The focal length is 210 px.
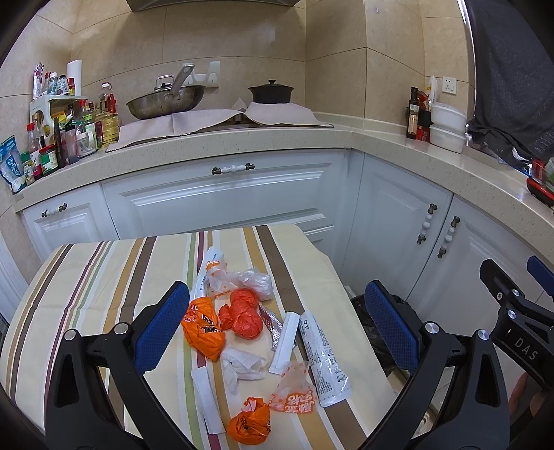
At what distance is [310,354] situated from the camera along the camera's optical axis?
9.07 inches

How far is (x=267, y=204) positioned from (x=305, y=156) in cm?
19.3

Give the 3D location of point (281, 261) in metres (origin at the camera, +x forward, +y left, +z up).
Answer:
(0.417, -0.007, -0.074)

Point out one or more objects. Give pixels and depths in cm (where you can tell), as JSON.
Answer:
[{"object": "red-orange crumpled bag", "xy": [244, 312], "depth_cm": 26.2}, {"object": "clear plastic bag", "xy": [256, 280]}, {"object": "orange ball", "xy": [249, 424]}, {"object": "white tube wrapper", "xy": [324, 360], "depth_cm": 21.7}, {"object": "wok", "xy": [164, 102], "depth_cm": 54.4}, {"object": "orange bag", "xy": [203, 327], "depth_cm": 24.7}]

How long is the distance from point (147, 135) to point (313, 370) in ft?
2.31

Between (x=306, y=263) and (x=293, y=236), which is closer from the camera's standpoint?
(x=306, y=263)

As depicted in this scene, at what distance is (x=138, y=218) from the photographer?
53.1cm

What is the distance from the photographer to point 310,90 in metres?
1.01

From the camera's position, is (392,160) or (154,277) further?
(392,160)

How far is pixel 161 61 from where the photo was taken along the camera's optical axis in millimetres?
696

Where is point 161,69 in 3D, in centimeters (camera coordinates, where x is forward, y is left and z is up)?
(71.9, 57.1, 75.5)

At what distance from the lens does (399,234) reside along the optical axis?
1.878ft

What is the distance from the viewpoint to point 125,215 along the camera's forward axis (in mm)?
508

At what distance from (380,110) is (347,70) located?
228mm

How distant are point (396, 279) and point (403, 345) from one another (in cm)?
64.7

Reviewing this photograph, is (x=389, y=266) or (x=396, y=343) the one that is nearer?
(x=396, y=343)

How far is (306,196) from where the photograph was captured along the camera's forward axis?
72.4 centimetres

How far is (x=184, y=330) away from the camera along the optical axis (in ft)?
0.75
